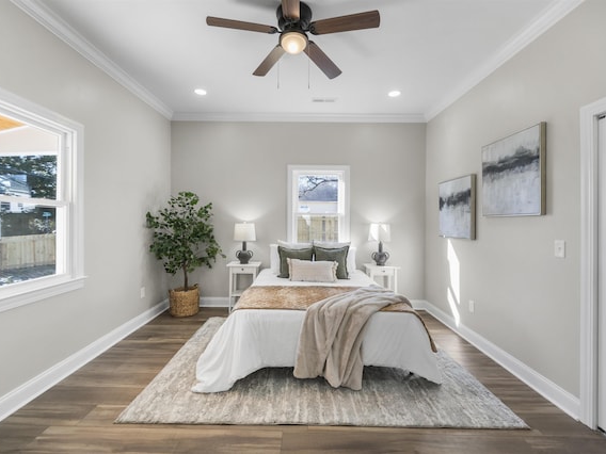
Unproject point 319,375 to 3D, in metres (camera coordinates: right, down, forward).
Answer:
(0.13, 1.17, 2.47)

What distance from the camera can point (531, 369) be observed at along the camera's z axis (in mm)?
2496

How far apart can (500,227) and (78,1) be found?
392 cm

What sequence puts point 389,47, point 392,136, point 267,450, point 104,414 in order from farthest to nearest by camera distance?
point 392,136 → point 389,47 → point 104,414 → point 267,450

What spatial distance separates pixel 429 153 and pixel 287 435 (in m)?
4.03

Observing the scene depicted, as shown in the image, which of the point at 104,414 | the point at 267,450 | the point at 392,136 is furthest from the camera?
the point at 392,136

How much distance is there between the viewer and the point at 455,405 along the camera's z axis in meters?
2.22

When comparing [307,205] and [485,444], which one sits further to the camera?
[307,205]

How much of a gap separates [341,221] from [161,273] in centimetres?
274

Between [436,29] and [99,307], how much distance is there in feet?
13.1

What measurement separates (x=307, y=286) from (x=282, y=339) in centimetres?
102

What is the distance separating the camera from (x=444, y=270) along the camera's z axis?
161 inches

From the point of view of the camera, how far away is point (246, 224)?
176 inches

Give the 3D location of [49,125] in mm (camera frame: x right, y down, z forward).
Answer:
(-2025, -816, 2544)

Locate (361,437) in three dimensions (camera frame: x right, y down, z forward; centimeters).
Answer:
(36, 129, 192)

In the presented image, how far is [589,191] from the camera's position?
1976 millimetres

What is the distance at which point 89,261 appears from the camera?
2985 mm

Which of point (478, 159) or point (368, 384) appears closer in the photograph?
point (368, 384)

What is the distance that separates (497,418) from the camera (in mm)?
2081

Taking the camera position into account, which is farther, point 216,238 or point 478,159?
point 216,238

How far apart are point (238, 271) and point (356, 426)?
9.10 feet

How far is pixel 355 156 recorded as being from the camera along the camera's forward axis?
471 centimetres

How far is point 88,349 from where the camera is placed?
115 inches
